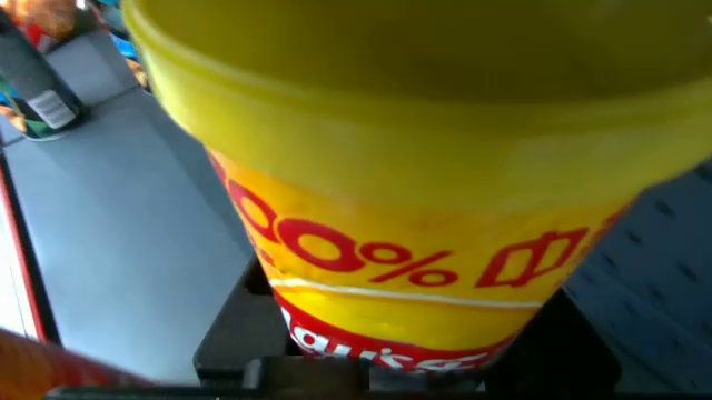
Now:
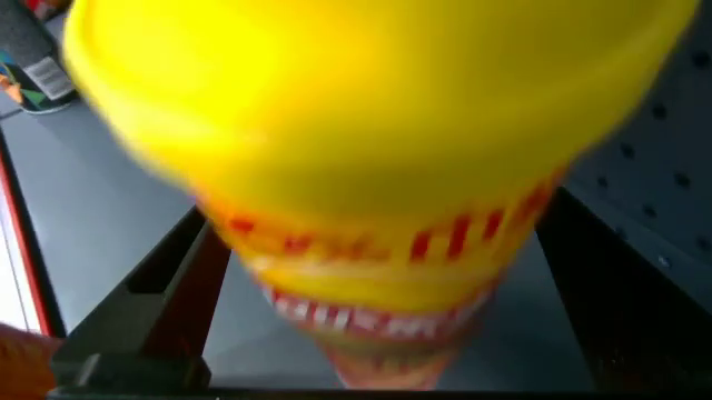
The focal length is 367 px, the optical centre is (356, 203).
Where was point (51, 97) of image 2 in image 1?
[52, 126]
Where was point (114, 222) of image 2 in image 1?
[107, 242]
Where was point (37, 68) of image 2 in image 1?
[40, 100]
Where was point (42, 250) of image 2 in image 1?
[41, 268]
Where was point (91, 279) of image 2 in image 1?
[85, 295]
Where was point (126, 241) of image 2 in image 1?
[118, 260]
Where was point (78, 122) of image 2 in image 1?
[76, 149]
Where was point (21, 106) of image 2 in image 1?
[24, 134]
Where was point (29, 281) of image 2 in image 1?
[28, 297]
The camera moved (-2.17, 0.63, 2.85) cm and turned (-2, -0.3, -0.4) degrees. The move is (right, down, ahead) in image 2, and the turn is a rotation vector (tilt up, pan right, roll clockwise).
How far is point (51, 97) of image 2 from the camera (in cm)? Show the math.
Match in image 1: (52, 126)
Lens distortion: small
With the camera's turn undone = (52, 126) rotated by (2, 0.3, 0.4) degrees = (53, 111)
Disparity in y = 111 − 97 = 14 px
Pixels from centre = 111 − 203 = -92 px
Depth = (focal length × move down − pixels from centre × move ahead) ÷ disparity = (367 × 0.63 − (-92) × 2.85) ÷ 14 = (231.21 − (-262.2)) ÷ 14 = 493.41 ÷ 14 = 35.2 cm
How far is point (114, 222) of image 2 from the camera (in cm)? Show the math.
Match in image 1: (107, 242)
Lens distortion: small
With the camera's turn undone = (107, 242) rotated by (2, 0.3, 0.4) degrees = (110, 227)
Disparity in y = 227 − 222 = 5 px, too small to triangulate
Depth ≈ 27.7 cm
